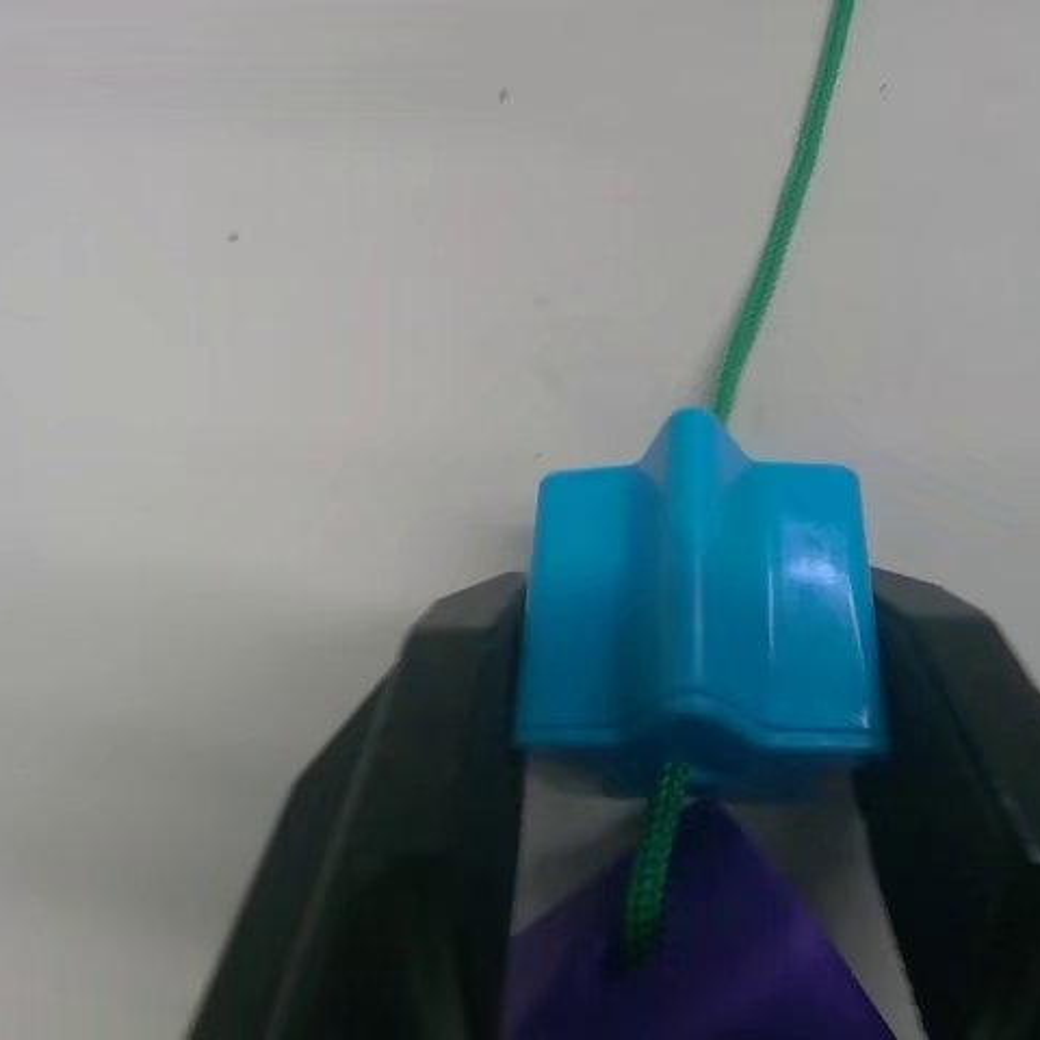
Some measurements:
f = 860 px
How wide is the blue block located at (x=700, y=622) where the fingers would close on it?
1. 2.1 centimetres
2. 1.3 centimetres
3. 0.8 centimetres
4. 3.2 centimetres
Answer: 4
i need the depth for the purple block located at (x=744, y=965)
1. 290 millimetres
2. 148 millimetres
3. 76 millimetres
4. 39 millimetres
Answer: 3
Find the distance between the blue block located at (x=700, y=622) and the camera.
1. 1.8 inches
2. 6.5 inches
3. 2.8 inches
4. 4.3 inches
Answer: 3
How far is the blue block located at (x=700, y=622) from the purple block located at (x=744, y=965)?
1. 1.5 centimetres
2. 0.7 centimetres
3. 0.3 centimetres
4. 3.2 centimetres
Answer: 4
